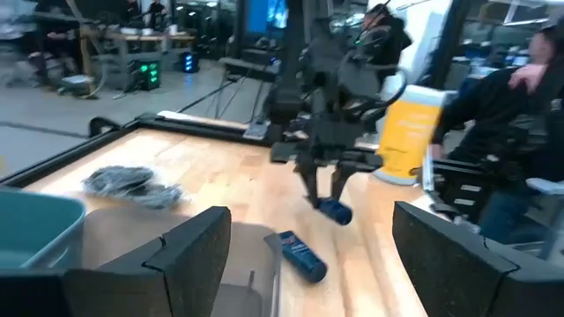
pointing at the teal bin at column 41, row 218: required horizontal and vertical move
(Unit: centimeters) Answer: 27.2cm left, then 10.7cm down
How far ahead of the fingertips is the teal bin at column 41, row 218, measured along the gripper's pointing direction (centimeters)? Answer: Around 16.7cm
